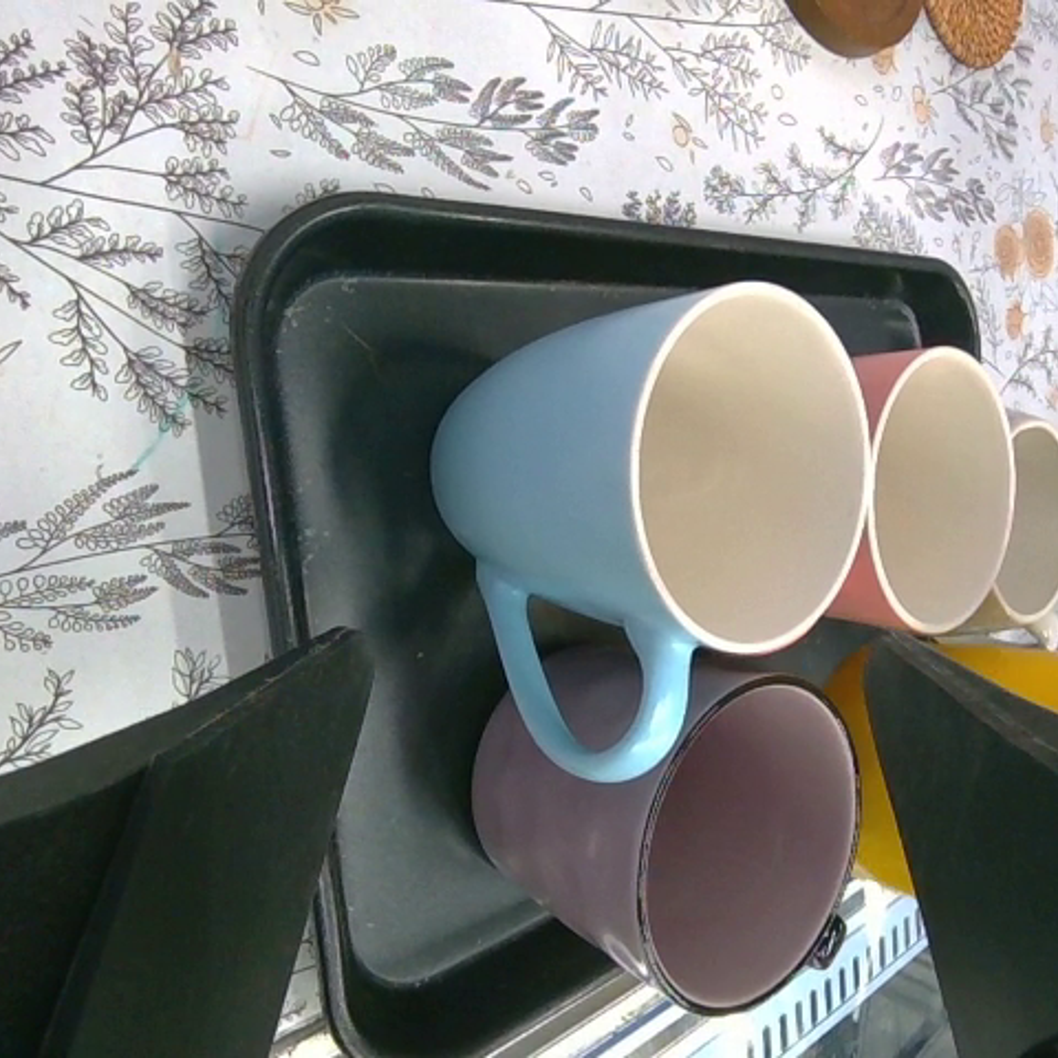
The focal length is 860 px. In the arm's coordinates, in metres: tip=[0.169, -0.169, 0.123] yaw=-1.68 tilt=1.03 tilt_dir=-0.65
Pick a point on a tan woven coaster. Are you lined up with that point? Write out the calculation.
Tan woven coaster: pixel (970, 42)
Going straight down, the gripper lands at: (349, 590)
Offset right in the picture ≈ 0.322 m
Offset up in the picture ≈ 0.254 m
Picture right, in the arm's axes = (cos(yaw), sin(yaw)) = (cos(-1.68), sin(-1.68)) = (-0.109, -0.994)
Picture up, in the arm's axes = (-sin(yaw), cos(yaw)) = (0.994, -0.109)
Move = offset right × picture right + offset up × picture up = 0.322 × (-0.109, -0.994) + 0.254 × (0.994, -0.109) = (0.217, -0.348) m
New position = tip + move = (0.169, -0.169) + (0.217, -0.348) = (0.386, -0.517) m
Distance to move = √(0.217² + (-0.348)²) = 0.410 m
Lined up (within 0.02 m)? 0.410 ≥ 0.02, so no
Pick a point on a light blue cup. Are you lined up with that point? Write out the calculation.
Light blue cup: pixel (657, 468)
Going straight down, the gripper lands at: (349, 590)
Offset right in the picture ≈ 0.074 m
Offset up in the picture ≈ 0.034 m
Picture right, in the arm's axes = (cos(yaw), sin(yaw)) = (cos(-1.68), sin(-1.68)) = (-0.109, -0.994)
Picture up, in the arm's axes = (-sin(yaw), cos(yaw)) = (0.994, -0.109)
Move = offset right × picture right + offset up × picture up = 0.074 × (-0.109, -0.994) + 0.034 × (0.994, -0.109) = (0.026, -0.077) m
New position = tip + move = (0.169, -0.169) + (0.026, -0.077) = (0.195, -0.246) m
Distance to move = √(0.026² + (-0.077)²) = 0.081 m
Lined up (within 0.02 m)? 0.081 ≥ 0.02, so no
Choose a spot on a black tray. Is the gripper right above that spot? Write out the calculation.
Black tray: pixel (378, 298)
Going straight down, the gripper lands at: (349, 590)
Offset right in the picture ≈ 0.009 m
Offset up in the picture ≈ 0.080 m
Picture right, in the arm's axes = (cos(yaw), sin(yaw)) = (cos(-1.68), sin(-1.68)) = (-0.109, -0.994)
Picture up, in the arm's axes = (-sin(yaw), cos(yaw)) = (0.994, -0.109)
Move = offset right × picture right + offset up × picture up = 0.009 × (-0.109, -0.994) + 0.080 × (0.994, -0.109) = (0.079, -0.018) m
New position = tip + move = (0.169, -0.169) + (0.079, -0.018) = (0.248, -0.187) m
Distance to move = √(0.079² + (-0.018)²) = 0.081 m
Lined up (within 0.02 m)? 0.081 ≥ 0.02, so no
